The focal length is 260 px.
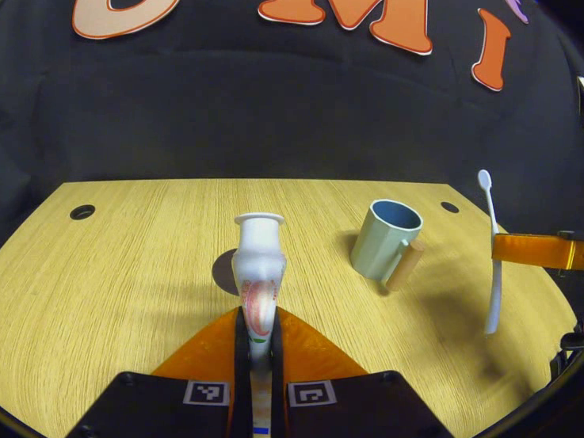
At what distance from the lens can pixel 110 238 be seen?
34.8cm

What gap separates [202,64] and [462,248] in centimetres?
66.3

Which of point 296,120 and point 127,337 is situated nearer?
point 127,337

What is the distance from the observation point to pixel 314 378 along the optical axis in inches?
3.13

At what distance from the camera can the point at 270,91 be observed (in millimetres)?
430

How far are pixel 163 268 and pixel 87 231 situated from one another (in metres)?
0.19

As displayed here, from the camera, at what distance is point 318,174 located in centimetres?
58.7

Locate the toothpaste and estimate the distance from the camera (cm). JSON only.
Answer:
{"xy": [259, 267], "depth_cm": 12.4}

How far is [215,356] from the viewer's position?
3.49 inches

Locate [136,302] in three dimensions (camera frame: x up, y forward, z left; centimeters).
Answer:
(-12.5, 26.2, 19.3)

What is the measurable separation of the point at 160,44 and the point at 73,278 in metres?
0.48

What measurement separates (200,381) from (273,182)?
1.726 ft

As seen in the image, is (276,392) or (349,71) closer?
(276,392)

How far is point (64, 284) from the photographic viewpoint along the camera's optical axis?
0.798ft

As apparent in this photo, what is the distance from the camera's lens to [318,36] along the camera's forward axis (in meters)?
0.36

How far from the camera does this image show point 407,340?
26.4 cm

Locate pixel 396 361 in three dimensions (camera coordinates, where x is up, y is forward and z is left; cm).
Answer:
(-18.9, 23.6, -12.9)

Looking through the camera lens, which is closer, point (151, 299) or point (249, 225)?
point (249, 225)
